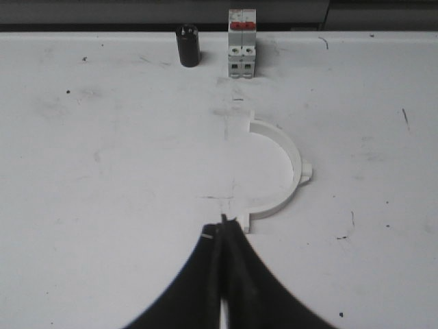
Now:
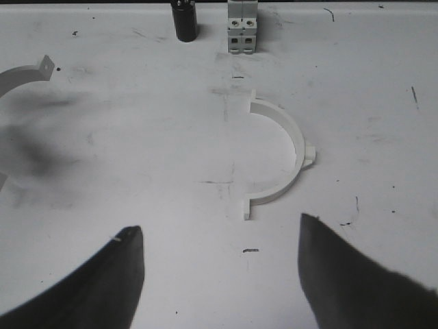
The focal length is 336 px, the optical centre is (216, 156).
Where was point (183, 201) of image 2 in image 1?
[185, 216]
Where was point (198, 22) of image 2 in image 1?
[200, 50]
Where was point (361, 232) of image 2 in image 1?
[358, 245]
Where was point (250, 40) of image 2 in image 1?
[249, 66]
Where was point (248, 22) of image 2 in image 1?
[247, 50]
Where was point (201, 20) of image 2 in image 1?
[203, 48]
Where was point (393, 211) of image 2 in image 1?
[387, 225]
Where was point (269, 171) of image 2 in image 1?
[268, 187]
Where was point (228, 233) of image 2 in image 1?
hidden
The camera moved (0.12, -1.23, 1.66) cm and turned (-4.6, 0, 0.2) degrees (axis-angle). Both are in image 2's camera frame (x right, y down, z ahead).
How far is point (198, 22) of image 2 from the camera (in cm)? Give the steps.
In image 1: (200, 50)
Lens distortion: small
Corrected for the turn = (200, 50) rotated by (4.6, 0, -0.2) degrees = (199, 20)
Parallax in y = 20 - 22 = -2 px, too small to triangulate
Depth by eye ≈ 47.5 cm
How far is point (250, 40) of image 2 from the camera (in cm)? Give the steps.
In image 1: (249, 66)
Lens distortion: small
Corrected for the turn = (249, 66) rotated by (4.6, 0, -0.2) degrees = (249, 36)
Parallax in y = 36 - 40 = -4 px, too small to triangulate
Depth by eye ≈ 42.5 cm
